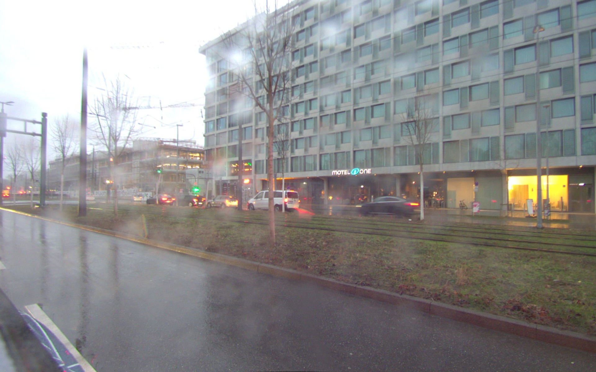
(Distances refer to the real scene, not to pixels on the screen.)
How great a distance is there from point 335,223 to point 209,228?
5360mm

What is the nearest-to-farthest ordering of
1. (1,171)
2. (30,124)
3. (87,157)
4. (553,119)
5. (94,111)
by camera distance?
(94,111) → (87,157) → (30,124) → (553,119) → (1,171)

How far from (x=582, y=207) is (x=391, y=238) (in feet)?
103

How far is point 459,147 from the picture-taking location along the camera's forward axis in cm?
3391

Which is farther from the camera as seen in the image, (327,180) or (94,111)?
(327,180)

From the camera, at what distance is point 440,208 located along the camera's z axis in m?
36.6

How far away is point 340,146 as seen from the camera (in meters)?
43.8

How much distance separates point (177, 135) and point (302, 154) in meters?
20.4

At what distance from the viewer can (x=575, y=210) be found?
2902cm

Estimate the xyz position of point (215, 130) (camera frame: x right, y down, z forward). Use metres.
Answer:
(-16.97, -11.41, 67.31)

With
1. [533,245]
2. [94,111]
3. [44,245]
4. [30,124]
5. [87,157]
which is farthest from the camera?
[30,124]

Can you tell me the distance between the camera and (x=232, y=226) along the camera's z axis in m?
12.4

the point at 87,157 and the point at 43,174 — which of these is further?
the point at 43,174

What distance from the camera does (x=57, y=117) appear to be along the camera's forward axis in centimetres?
2070

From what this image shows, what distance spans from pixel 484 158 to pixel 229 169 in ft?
152

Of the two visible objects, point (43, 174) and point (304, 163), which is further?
point (304, 163)

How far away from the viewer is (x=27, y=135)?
23.3 m

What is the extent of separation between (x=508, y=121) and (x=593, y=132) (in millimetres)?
6759

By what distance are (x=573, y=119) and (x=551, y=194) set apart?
7.01 metres

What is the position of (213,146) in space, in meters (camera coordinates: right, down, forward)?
(-17.61, -8.17, 68.14)

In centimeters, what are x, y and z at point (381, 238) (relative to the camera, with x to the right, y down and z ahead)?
(244, 146, 862)

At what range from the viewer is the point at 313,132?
47146 mm

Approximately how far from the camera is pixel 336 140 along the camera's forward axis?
44356 millimetres
